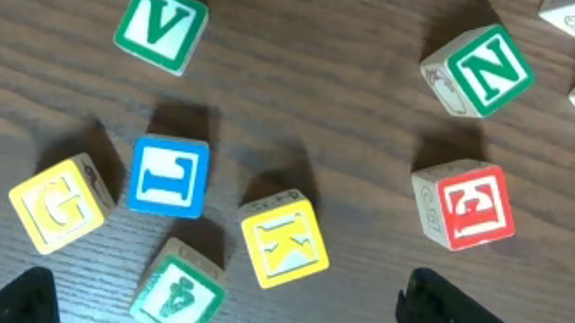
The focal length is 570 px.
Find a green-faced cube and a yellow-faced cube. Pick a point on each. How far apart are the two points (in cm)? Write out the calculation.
Green-faced cube: pixel (479, 74), depth ≈ 23.7 cm
Yellow-faced cube: pixel (63, 202), depth ≈ 23.1 cm
Difference across the image ≈ 17.9 cm
Depth difference = 23.7 - 23.1 = 0.6 cm
Distance = √(difference across the image² + depth difference²) = √(17.9² + 0.6²) = 17.9 cm
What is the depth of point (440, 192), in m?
0.24
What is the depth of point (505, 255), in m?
0.27
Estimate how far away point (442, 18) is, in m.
0.27
